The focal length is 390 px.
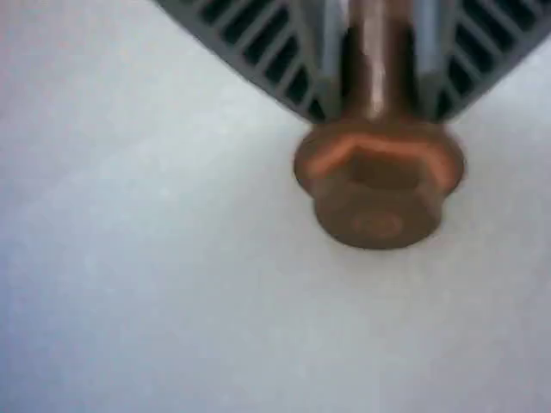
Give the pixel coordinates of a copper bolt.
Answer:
[379, 186]

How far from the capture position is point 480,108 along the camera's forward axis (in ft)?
0.408
